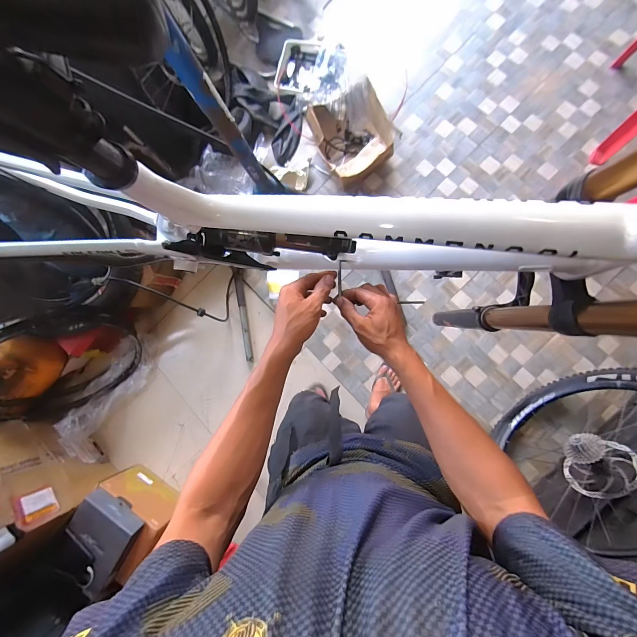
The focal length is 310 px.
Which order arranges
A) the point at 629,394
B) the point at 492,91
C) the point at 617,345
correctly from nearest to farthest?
1. the point at 629,394
2. the point at 617,345
3. the point at 492,91

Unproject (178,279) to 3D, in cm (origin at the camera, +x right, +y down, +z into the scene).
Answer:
(-68.4, -18.9, 153.7)

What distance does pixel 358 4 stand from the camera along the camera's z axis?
1544mm

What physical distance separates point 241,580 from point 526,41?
2111 millimetres

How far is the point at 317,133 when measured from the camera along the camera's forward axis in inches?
55.80

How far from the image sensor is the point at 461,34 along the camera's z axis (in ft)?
4.840

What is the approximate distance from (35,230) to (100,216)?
0.721 ft

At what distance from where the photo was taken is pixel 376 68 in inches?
59.27

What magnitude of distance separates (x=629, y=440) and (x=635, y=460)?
13.4 centimetres

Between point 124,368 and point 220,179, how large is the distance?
0.989 metres

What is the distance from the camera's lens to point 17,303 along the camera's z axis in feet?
3.547

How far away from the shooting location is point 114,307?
128.0 cm

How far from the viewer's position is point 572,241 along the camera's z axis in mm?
297

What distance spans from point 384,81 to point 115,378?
192.1 cm

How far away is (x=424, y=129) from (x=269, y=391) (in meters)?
1.522

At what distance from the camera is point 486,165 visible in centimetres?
140.0

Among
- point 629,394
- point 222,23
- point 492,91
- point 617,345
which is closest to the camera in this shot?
point 629,394

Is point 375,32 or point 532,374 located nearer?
point 532,374

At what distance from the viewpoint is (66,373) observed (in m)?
1.469

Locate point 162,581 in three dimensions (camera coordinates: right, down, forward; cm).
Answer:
(-13.1, 22.1, 26.3)

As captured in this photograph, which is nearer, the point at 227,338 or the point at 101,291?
the point at 101,291

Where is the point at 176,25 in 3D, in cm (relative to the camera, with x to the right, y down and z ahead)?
(-20.1, -41.4, 44.3)

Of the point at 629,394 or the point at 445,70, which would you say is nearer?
the point at 629,394
